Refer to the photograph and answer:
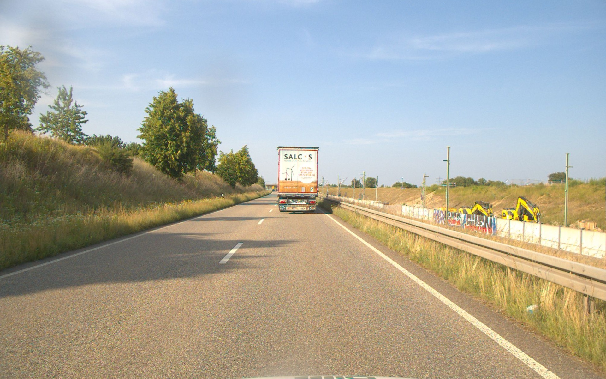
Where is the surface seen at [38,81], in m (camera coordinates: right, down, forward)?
(-11.51, -4.25, 21.78)

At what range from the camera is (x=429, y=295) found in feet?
24.8

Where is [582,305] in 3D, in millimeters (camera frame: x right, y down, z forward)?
(3190, 1312, 5913)

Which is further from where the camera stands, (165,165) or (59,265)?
(165,165)

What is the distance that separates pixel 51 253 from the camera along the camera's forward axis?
1152 cm

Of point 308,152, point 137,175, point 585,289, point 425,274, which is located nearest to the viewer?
point 585,289

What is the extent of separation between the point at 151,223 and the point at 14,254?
9621mm

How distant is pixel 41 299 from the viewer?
711 centimetres

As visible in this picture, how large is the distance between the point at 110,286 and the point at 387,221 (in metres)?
10.8

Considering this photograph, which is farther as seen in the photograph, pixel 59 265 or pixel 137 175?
pixel 137 175

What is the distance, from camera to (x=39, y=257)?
36.0 ft

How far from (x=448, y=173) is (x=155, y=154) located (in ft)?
102

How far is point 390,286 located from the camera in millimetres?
8314

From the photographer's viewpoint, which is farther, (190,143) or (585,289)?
(190,143)

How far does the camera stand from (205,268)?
10016mm

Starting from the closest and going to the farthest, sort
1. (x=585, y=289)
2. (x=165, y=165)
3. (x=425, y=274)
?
(x=585, y=289) < (x=425, y=274) < (x=165, y=165)

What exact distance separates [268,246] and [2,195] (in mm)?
9589

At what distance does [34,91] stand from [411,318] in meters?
20.6

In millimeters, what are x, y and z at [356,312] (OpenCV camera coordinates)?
(626, 1533, 6527)

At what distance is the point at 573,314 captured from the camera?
5.45 metres

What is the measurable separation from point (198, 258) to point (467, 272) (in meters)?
5.98

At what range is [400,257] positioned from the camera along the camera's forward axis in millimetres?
11921

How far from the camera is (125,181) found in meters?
29.8
